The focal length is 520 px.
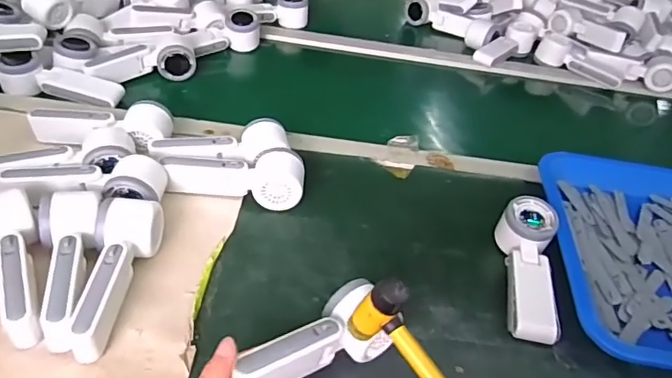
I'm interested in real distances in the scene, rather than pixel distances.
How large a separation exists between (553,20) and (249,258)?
88.4 centimetres

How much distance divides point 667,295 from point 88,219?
0.62 m

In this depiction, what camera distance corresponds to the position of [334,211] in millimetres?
627

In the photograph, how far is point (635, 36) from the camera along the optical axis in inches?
42.81

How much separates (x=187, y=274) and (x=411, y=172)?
0.33 meters

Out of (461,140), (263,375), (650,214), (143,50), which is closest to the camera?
(263,375)

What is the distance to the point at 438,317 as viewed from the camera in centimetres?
53.5

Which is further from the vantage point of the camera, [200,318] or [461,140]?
[461,140]

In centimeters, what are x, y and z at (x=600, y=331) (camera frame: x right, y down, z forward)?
(25.2, 13.5, 49.7)

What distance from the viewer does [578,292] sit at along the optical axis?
0.54 m

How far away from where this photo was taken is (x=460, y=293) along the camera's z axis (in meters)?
0.57

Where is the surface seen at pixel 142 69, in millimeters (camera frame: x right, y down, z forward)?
(-299, -184, 809)

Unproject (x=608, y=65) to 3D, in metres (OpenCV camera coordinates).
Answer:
(0.528, -0.239, 1.014)

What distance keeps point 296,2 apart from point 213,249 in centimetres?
61.3

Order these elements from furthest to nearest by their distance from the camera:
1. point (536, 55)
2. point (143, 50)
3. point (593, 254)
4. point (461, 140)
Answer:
1. point (461, 140)
2. point (536, 55)
3. point (143, 50)
4. point (593, 254)

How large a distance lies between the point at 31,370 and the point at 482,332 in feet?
1.36

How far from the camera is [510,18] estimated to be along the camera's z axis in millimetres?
1130

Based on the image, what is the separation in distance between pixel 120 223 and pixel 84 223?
1.34 inches

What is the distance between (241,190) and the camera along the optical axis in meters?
0.62

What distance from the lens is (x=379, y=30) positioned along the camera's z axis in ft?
5.14

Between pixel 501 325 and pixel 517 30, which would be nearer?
pixel 501 325

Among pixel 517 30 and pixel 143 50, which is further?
pixel 517 30

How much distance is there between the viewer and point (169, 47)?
0.80 metres
